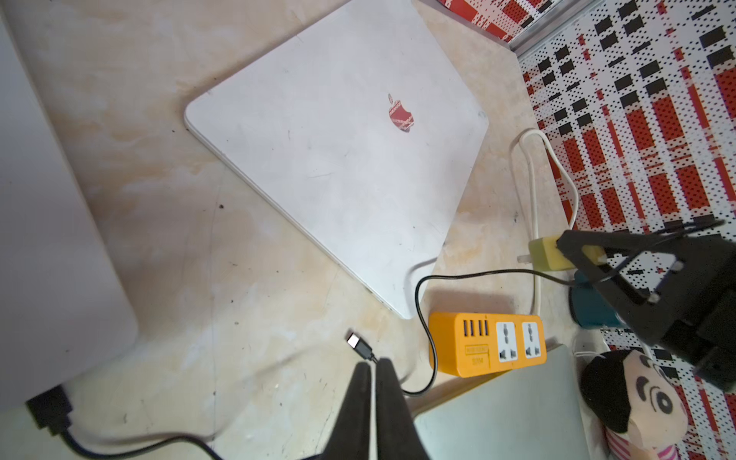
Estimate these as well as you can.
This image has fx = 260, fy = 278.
[INFO] jaw tip to the doll seen at (633, 397) distance (inches): 17.1
[INFO] jaw tip to the small silver-tipped plug seen at (354, 341) distance (inches): 4.2
[INFO] jaw tip to the angled white laptop seen at (338, 147) distance (inches): 6.4
